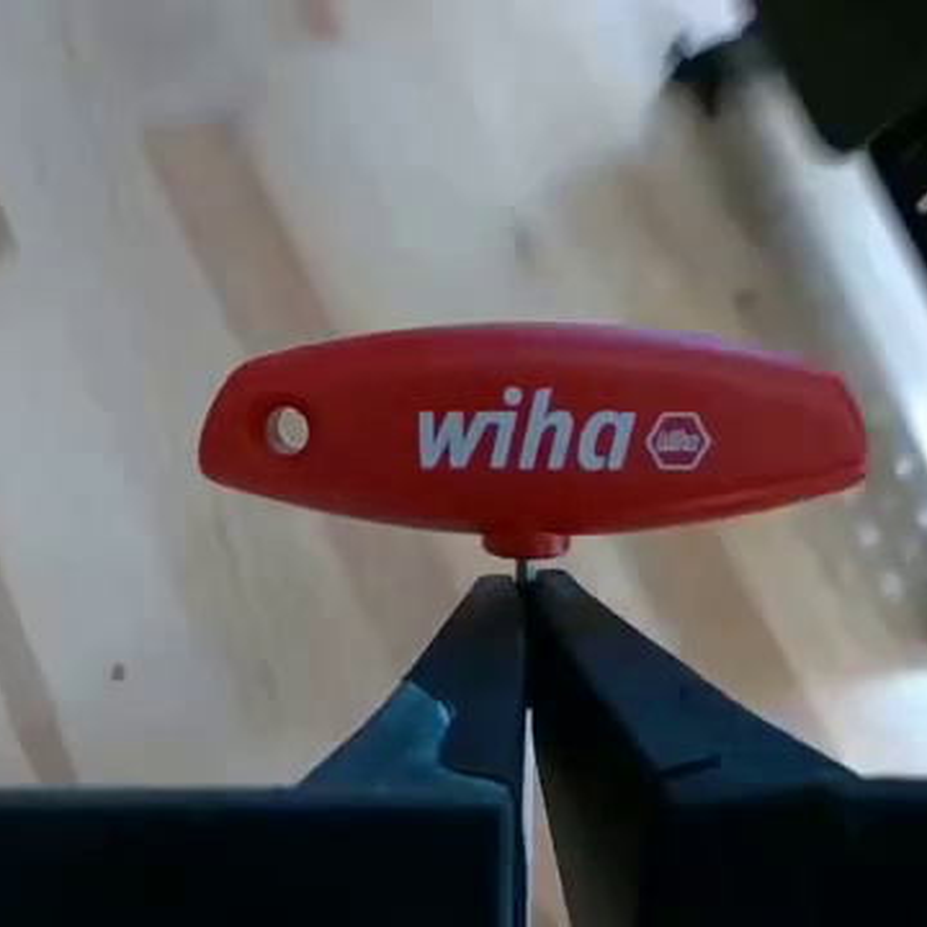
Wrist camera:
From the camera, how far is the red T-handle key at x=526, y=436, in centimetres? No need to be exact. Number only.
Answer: 9
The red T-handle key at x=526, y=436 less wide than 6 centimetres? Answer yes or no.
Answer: Yes.
